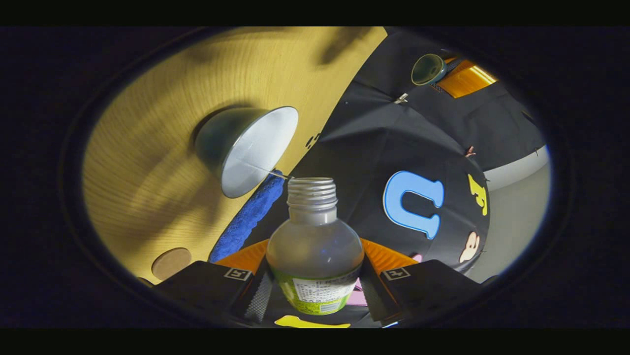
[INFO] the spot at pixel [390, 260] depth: 0.092 m
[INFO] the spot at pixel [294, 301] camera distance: 0.102 m
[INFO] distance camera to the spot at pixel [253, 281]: 0.076 m
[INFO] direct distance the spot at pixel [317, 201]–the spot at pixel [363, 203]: 0.528 m
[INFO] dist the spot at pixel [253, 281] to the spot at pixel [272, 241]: 0.033 m
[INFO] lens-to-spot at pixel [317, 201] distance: 0.092 m
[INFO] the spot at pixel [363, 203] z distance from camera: 0.582 m
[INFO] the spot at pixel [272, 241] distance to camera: 0.100 m
